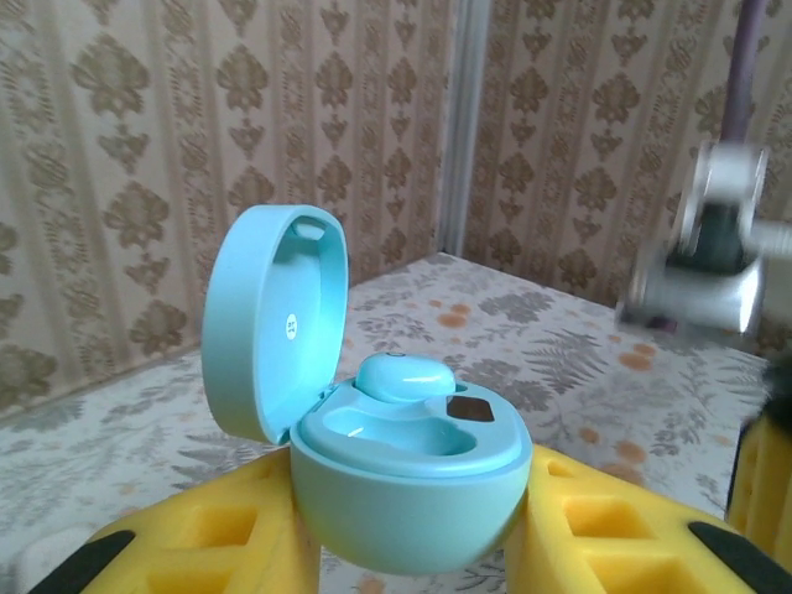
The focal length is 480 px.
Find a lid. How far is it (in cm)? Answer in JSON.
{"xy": [279, 284], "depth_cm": 9.2}
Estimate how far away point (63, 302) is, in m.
0.482
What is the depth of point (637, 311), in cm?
17.5
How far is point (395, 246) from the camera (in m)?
0.869
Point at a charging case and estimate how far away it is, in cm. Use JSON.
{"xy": [408, 485], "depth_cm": 6.1}
